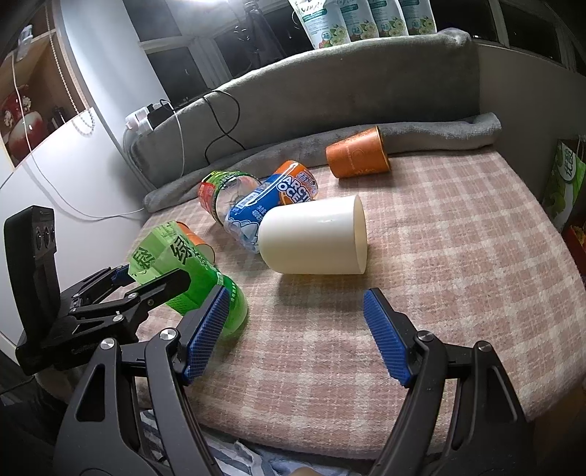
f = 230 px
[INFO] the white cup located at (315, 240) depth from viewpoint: 0.188 meters
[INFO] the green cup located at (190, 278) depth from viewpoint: 0.174 meters
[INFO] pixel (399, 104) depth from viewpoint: 0.318 meters
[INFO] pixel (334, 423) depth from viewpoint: 0.124 meters
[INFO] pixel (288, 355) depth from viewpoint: 0.181 meters
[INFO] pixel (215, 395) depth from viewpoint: 0.167 meters
